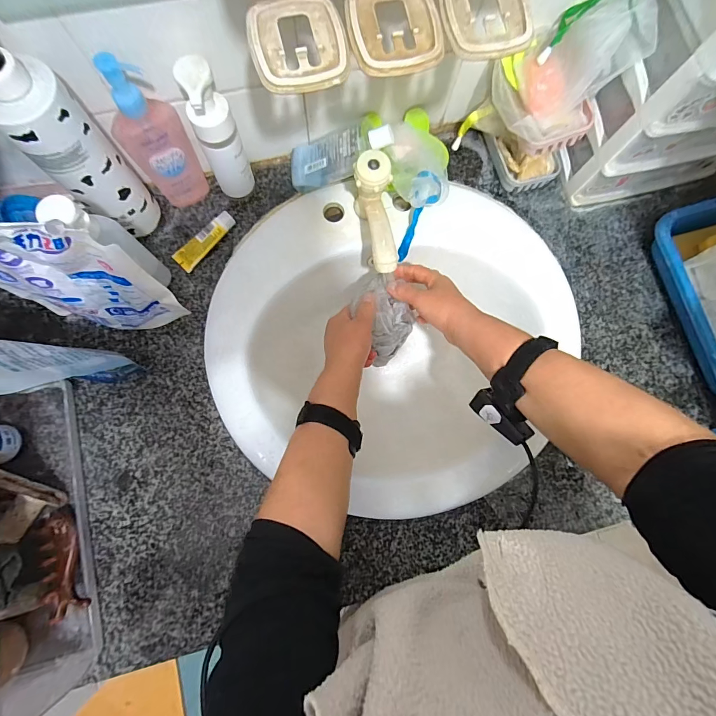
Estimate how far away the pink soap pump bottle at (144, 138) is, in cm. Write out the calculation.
Endpoints: (92, 59), (208, 194)
Physical span ≈ 20.2 cm
Span in pixels = √((208 - 92)² + (194 - 59)²) = 178 px
Focal length ≈ 370 px
Depth = focal length · physical span / span in pixels = 370 · 20.2 / 178 = 42.0 cm
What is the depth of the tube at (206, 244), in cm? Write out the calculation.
Endpoints: (179, 266), (230, 215)
Physical span ≈ 9.7 cm
Span in pixels = √((230 - 179)² + (266 - 215)²) = 72 px
Depth = focal length · physical span / span in pixels = 370 · 9.7 / 72 = 49.8 cm
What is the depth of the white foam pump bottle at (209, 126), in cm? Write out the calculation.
Endpoints: (185, 55), (241, 198)
Physical span ≈ 18.0 cm
Span in pixels = √((241 - 185)² + (198 - 55)²) = 154 px
Depth = focal length · physical span / span in pixels = 370 · 18.0 / 154 = 43.2 cm
